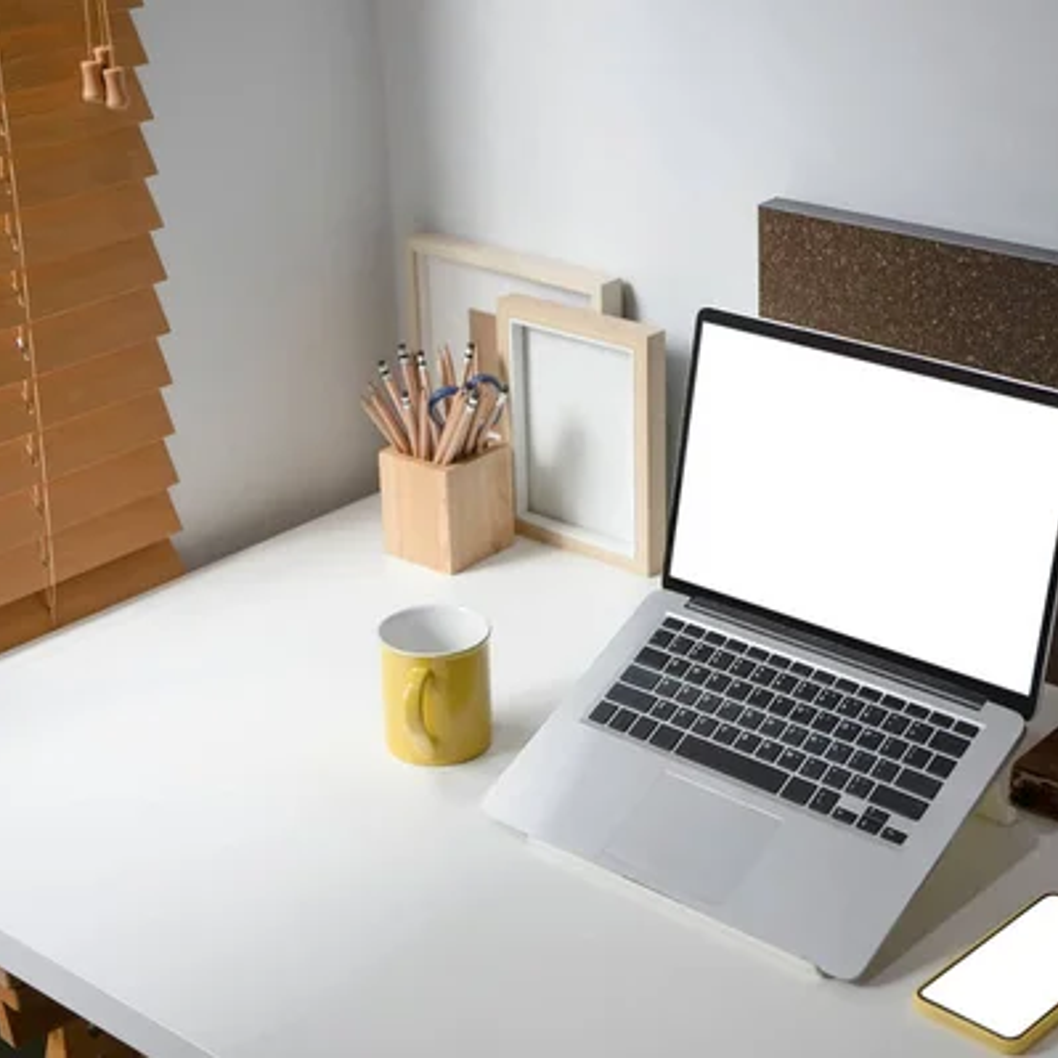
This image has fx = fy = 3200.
Guess the length of the yellow ceramic mug at pixel 436,685. (Unit: m)
Answer: 0.11 meters
Judging by the image, how wide do you think the yellow ceramic mug at pixel 436,685 is? (Unit: m)
Answer: 0.07 meters
Estimate the laptop at pixel 815,640's real width, not how big it looks in the image. (Unit: m)
Answer: 0.26 meters
